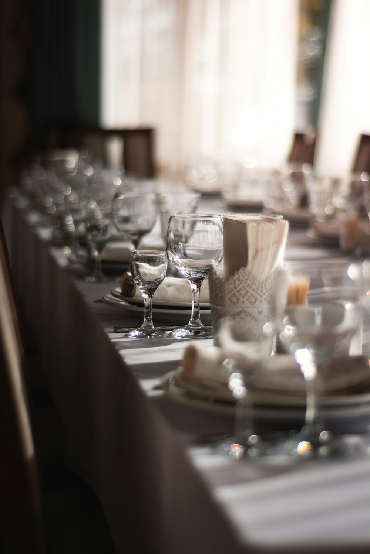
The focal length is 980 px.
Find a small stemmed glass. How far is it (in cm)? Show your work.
Position in the image: (242, 383)
Endpoints: (239, 457), (242, 322)
Size in the image = sqrt((242 - 239)^2 + (457 - 322)^2) = 135 px
Real size: about 11.9 cm
Distance from the camera = focal length * real size / size in the image = 980 * 11.9 / 135 = 86.4 cm
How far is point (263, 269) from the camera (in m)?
1.080
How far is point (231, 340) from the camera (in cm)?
88.6
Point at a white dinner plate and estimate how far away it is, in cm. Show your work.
Position in the image: (159, 311)
Endpoints: (104, 301), (210, 318)
Size in the image = sqrt((210 - 104)^2 + (318 - 301)^2) = 107 px
Real size: about 13.3 cm
Distance from the camera = focal length * real size / size in the image = 980 * 13.3 / 107 = 121.8 cm
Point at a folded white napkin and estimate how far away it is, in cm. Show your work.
Position in the image: (165, 290)
Endpoints: (121, 287), (208, 293)
Size in the image = sqrt((208 - 121)^2 + (293 - 287)^2) = 87 px
Real size: about 11.2 cm
Distance from the camera = focal length * real size / size in the image = 980 * 11.2 / 87 = 126.2 cm
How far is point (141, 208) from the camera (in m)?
1.518
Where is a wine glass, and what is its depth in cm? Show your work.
Position in the image: (318, 343)
Endpoints: (308, 455), (326, 260)
Size in the image = sqrt((326 - 308)^2 + (455 - 260)^2) = 196 px
Real size: about 18.0 cm
Distance from the camera = focal length * real size / size in the image = 980 * 18.0 / 196 = 90.0 cm
